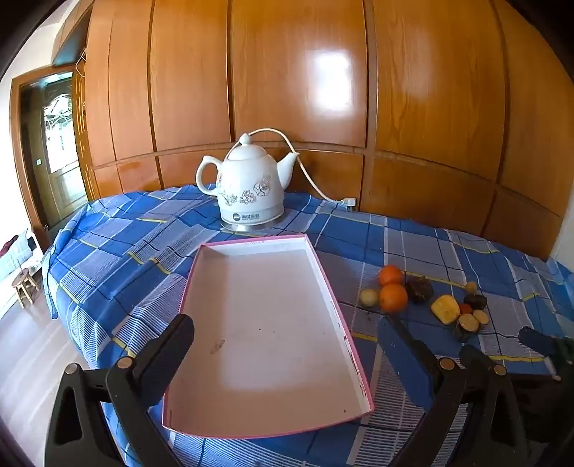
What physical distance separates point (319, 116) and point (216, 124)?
1.041 feet

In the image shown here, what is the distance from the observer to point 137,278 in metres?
0.310

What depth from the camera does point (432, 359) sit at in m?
0.063

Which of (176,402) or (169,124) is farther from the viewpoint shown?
(169,124)

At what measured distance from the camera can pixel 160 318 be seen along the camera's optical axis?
0.252 meters

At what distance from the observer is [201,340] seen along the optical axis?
0.238m

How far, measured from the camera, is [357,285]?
0.323m

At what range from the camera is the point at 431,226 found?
509mm

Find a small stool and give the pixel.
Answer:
(20,285)

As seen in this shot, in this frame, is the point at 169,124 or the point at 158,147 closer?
the point at 169,124

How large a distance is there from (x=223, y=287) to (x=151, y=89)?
812 mm

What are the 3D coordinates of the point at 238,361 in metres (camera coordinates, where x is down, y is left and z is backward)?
(0.122, 0.052, -0.217)

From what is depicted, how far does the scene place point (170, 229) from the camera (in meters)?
0.461

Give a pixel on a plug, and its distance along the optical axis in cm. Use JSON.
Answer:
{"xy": [350, 202], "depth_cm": 53.9}

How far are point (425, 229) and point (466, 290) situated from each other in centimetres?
21.3

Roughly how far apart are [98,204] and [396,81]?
1068mm

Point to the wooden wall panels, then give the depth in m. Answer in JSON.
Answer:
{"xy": [431, 108], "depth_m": 0.352}

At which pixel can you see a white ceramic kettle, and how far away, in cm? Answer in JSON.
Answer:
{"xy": [248, 187], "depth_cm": 41.6}

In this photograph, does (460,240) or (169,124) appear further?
(169,124)

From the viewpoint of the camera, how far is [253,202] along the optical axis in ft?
1.415

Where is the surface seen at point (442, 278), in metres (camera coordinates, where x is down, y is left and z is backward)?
(0.051, -0.288, -0.327)
